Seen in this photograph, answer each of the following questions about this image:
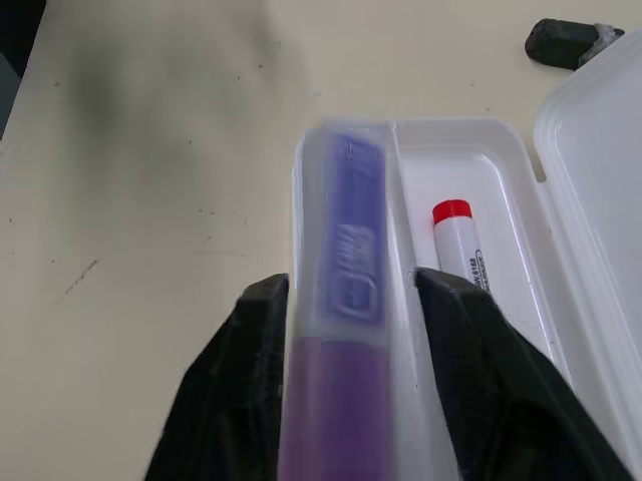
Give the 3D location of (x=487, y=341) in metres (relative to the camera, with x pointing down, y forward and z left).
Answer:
(0.017, 0.067, -0.029)

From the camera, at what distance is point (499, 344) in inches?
2.63

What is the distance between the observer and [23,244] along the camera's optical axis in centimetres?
14.8

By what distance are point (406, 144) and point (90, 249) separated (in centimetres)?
13.8

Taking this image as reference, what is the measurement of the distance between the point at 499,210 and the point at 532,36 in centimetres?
11.1

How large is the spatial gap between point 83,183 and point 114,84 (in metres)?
0.056

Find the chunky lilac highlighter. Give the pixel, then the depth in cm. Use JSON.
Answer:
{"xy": [345, 330], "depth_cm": 9.7}

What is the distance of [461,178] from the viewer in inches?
7.00

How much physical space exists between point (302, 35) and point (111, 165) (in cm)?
11.9

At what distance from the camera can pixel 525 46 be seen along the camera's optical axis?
0.219m

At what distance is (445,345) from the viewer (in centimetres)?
8.1

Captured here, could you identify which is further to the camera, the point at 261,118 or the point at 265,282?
the point at 261,118

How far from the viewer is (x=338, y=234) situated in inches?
4.86

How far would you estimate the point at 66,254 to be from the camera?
0.490 ft

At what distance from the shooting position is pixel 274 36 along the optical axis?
0.683 ft

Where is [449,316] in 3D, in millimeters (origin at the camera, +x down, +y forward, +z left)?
(15, 80, -27)

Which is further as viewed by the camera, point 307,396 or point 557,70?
point 557,70

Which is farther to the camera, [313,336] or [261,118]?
[261,118]
